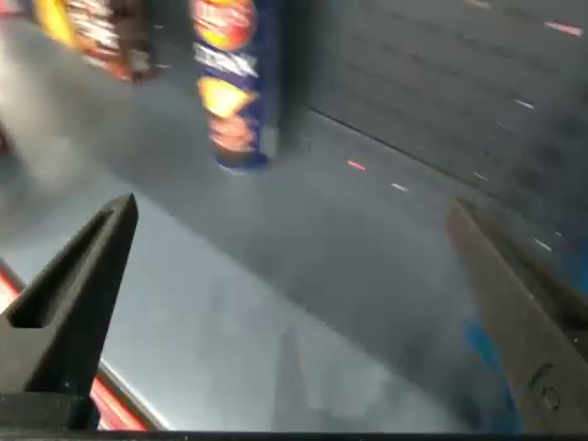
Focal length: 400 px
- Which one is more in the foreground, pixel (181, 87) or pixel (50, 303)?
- pixel (50, 303)
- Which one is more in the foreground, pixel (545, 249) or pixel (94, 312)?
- pixel (94, 312)
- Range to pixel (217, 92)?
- 35.5 centimetres
